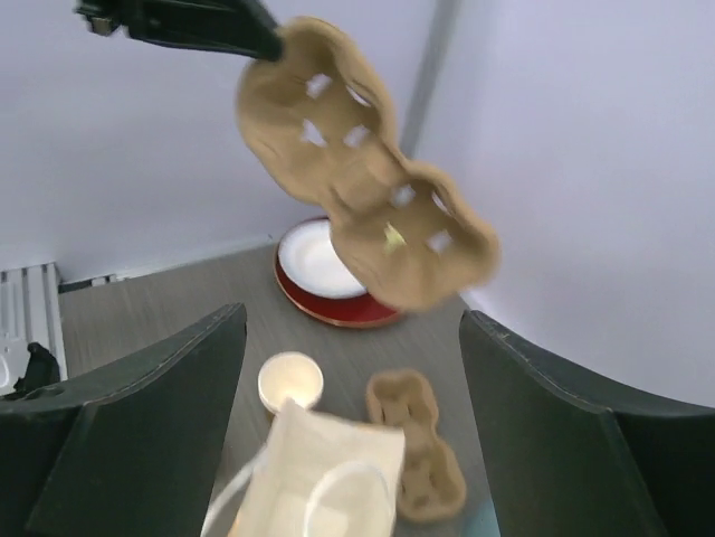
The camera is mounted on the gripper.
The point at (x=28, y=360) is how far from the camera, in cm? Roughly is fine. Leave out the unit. 51
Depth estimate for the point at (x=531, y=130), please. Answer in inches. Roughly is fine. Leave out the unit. 28
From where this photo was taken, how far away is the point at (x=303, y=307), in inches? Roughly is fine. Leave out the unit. 32
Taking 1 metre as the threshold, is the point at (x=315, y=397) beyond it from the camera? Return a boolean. False
